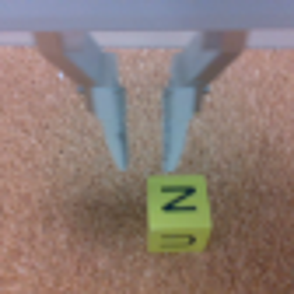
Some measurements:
Input: Any idea how wide the yellow block is? Measure in cm. Tell me briefly.
Output: Close to 3.3cm.
Input: The yellow block is how far from the camera? Measure in cm. Tell me briefly.
Output: Its depth is about 20.9cm.
